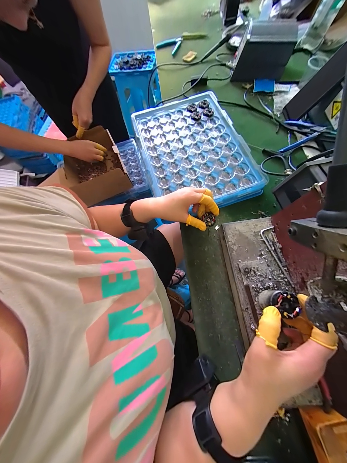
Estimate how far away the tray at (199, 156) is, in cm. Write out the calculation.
Opposite edges: (188, 97), (221, 207)
Actual span ≈ 32.8 cm
Span in pixels = √((221 - 188)² + (207 - 97)²) = 115 px
Focal length ≈ 150 px
Depth = focal length × actual span / span in pixels = 150 × 32.8 / 115 = 42.8 cm
